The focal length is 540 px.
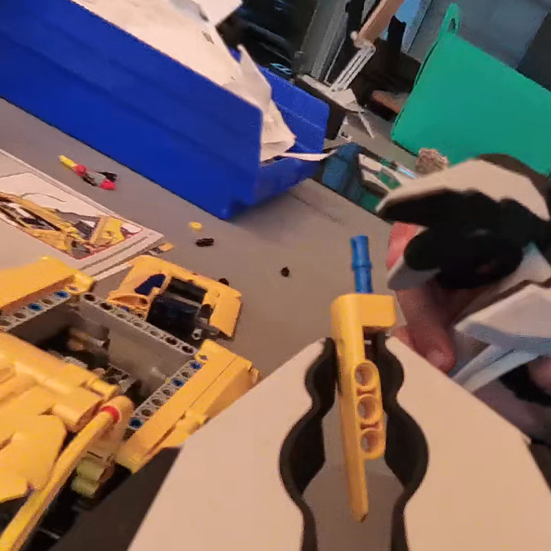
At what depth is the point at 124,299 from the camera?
0.321 metres

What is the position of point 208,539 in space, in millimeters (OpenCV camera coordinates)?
(-10, 38, 73)

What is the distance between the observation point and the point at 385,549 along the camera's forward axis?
0.236 meters

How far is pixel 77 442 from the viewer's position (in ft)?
0.501

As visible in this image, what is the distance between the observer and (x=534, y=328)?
15.3 cm

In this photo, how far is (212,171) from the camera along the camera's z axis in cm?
50.4

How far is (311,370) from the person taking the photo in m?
0.115

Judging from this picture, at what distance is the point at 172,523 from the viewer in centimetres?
7.7

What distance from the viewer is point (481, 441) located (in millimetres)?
87

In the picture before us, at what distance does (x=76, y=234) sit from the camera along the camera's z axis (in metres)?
0.395
